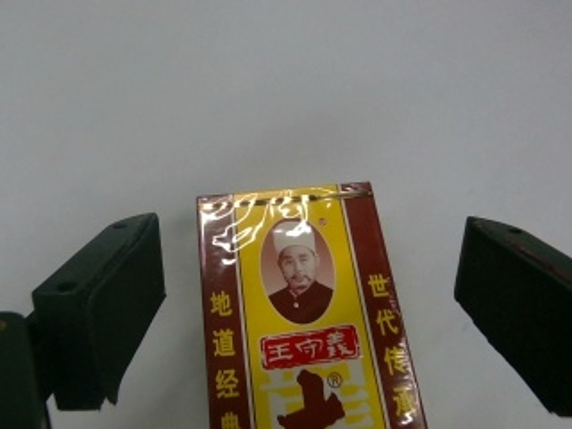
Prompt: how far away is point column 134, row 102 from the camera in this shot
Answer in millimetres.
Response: About 162 millimetres from the camera.

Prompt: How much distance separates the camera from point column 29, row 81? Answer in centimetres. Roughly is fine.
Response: Close to 16 centimetres.

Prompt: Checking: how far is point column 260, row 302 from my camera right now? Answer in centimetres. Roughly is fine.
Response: Close to 11 centimetres.

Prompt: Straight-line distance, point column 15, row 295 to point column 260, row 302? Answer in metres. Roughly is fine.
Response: Roughly 0.09 metres.

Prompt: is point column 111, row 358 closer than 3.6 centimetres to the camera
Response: no

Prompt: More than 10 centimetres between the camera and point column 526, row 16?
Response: yes

